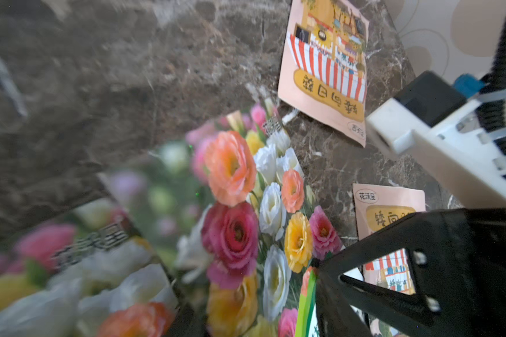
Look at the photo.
If the flower packet near x=323, y=71 started tipping sideways toward the flower-print seed packet near x=79, y=282, which side of the flower packet near x=323, y=71, left or right as the camera sees it, would need a brace?
[A] right
[B] left
Answer: B
Would a gripper moving from the flower-print seed packet near x=79, y=282 to the flower packet near x=323, y=71 need to go rightward in the frame?
[A] yes
[B] no
Answer: A
If the flower packet near x=323, y=71 were moved to exactly where the flower-print seed packet near x=79, y=282 is, would it look bigger in the photo?
[A] yes
[B] no
Answer: A
When rendering a z-buffer whose values increase with distance from the camera, which has the larger value, the flower-print seed packet near x=79, y=282 or the flower packet near x=323, y=71?
[A] the flower packet
[B] the flower-print seed packet
Answer: A
